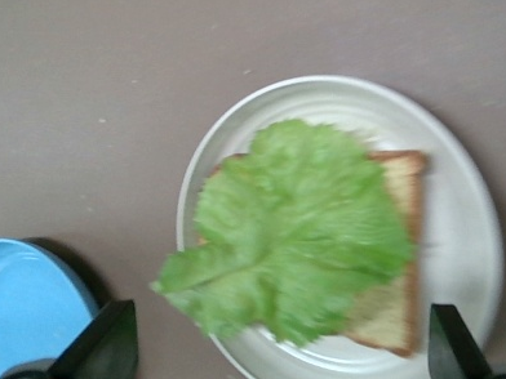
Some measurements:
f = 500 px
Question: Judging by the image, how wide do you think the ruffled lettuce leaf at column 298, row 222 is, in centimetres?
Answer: It measures about 13.1 cm.

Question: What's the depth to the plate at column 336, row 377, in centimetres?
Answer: Approximately 30.2 cm.

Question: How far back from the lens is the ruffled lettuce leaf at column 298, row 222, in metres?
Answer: The ruffled lettuce leaf at column 298, row 222 sits about 0.267 m away.

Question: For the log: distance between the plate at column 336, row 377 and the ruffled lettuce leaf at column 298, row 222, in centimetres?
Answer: It's about 10.9 cm.

